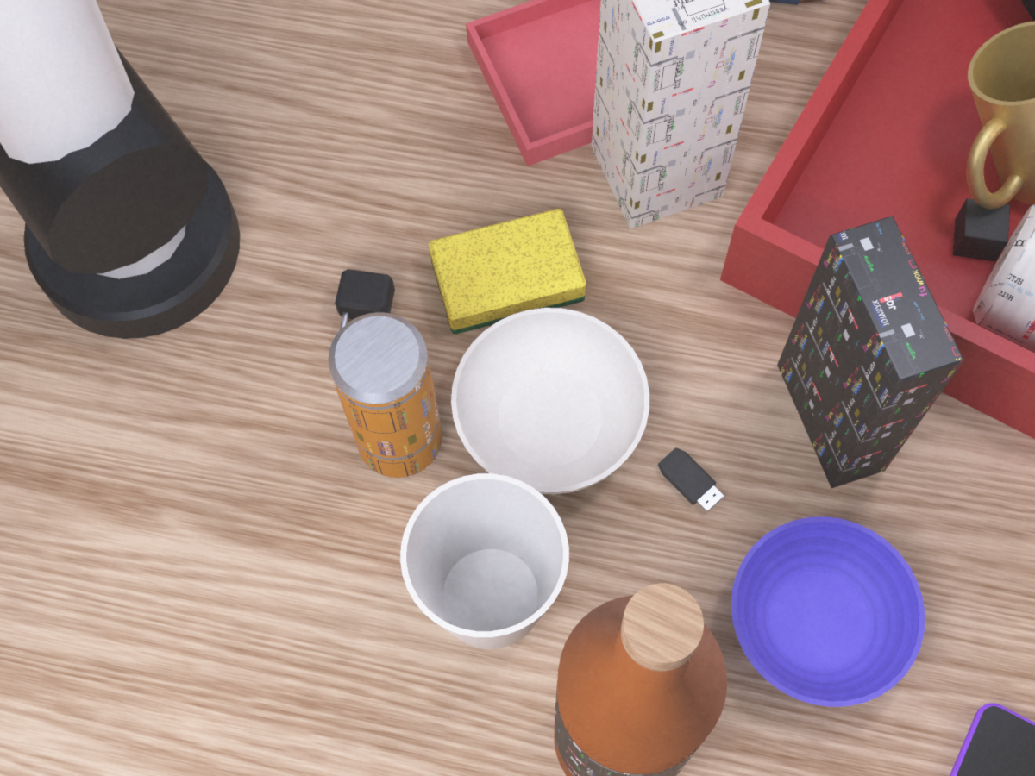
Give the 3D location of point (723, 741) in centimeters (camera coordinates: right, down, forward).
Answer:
(11.7, 20.2, 80.3)

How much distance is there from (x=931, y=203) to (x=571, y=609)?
1.183ft

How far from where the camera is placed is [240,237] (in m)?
0.93

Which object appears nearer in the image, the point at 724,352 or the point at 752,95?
the point at 724,352

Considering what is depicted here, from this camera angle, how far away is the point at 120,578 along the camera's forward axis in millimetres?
843

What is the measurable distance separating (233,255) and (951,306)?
461 mm

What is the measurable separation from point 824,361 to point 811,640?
163 millimetres

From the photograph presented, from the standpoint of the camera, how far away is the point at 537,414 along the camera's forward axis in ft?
2.87

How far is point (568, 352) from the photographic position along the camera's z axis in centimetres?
88.1

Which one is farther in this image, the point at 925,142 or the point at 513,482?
the point at 925,142

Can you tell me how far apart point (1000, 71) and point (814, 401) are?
250 millimetres

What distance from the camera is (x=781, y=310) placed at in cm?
90.1

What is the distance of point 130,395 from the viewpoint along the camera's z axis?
88.7 cm

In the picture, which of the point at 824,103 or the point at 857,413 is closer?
the point at 857,413

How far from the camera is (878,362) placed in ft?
2.35

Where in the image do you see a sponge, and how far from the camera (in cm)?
[507, 270], 88.7 cm

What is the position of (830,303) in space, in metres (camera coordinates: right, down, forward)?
(0.168, -0.046, 0.758)

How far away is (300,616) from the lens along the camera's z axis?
833 mm
